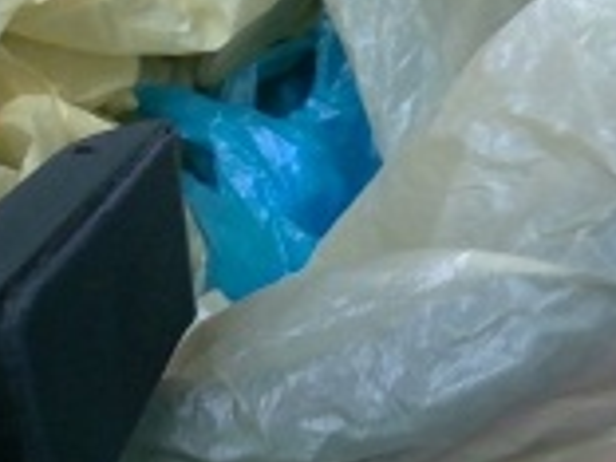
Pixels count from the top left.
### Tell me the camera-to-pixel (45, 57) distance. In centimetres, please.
In this image, the depth of pixel (45, 57) is roughly 25.1 centimetres.

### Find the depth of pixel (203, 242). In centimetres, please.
In camera coordinates, pixel (203, 242) has a depth of 24.3 centimetres.

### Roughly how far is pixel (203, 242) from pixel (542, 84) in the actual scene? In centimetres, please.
The 3D distance between pixel (203, 242) and pixel (542, 84) comes to 15.9 centimetres.

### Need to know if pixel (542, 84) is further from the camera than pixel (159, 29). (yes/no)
no

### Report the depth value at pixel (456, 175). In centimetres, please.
Pixel (456, 175) has a depth from the camera of 9.9 centimetres.

